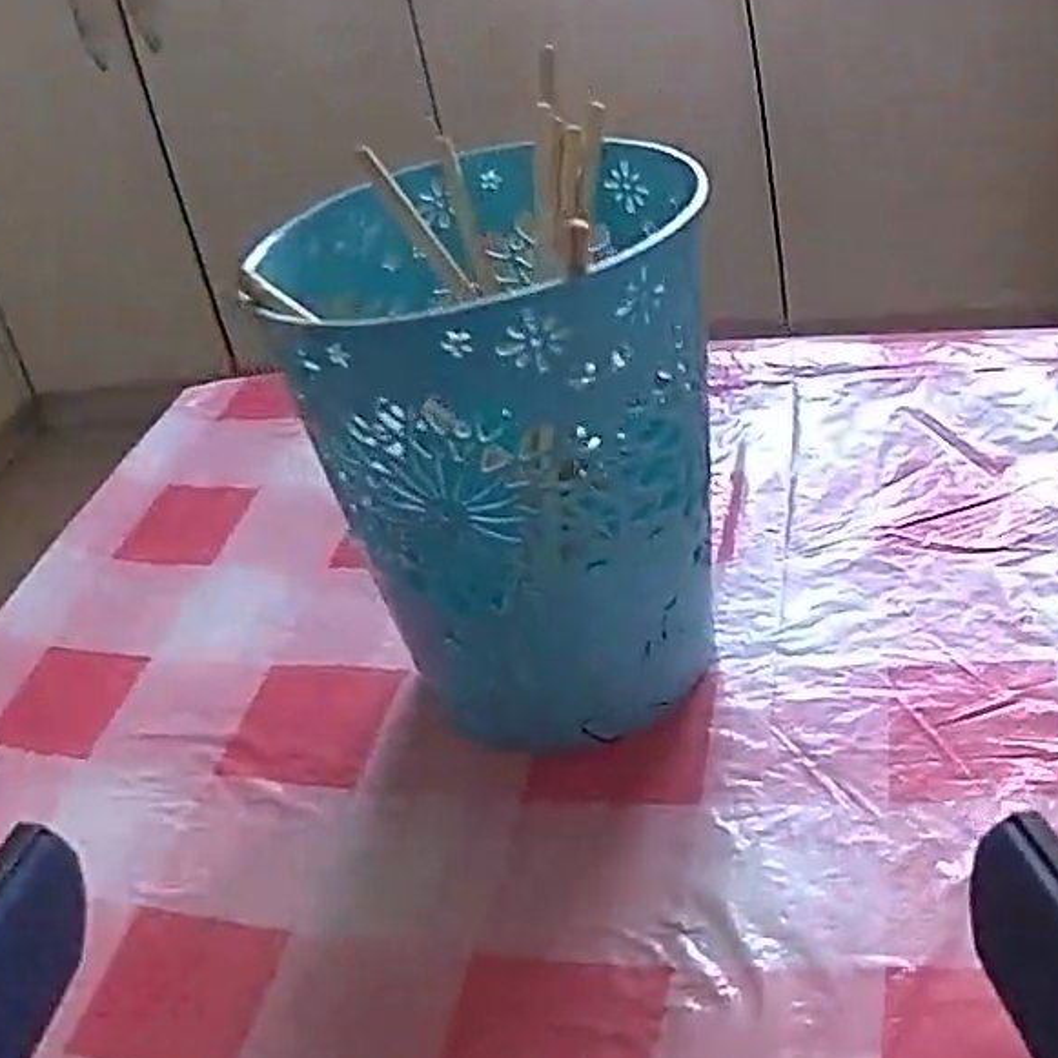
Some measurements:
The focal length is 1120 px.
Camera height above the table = 0.25 m.
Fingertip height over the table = 0.15 m.
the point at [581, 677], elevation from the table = 0.03 m.
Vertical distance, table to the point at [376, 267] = 0.13 m.
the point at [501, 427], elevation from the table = 0.12 m.
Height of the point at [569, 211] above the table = 0.14 m.
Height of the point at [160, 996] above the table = 0.00 m.
